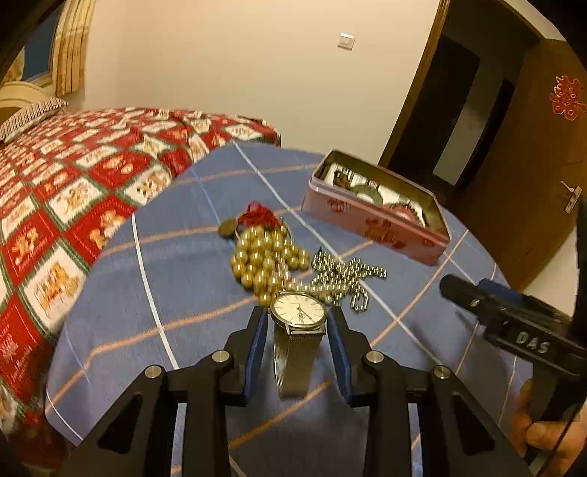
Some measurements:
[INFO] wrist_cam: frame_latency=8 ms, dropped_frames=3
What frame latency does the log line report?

The log line reports a frame latency of 8 ms.

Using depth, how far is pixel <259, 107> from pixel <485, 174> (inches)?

65.4 in

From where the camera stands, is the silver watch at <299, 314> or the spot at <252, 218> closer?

The silver watch

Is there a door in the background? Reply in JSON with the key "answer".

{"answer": "yes"}

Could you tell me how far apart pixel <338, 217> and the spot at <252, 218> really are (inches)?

4.1 in

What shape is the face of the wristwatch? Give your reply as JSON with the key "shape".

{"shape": "round"}

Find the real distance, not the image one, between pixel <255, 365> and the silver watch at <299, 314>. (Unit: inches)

1.7 in

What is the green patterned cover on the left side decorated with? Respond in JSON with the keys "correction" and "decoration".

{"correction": "The patterned cover on the left is red and white, not green.", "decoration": "a check-like pattern of squares with floral designs"}

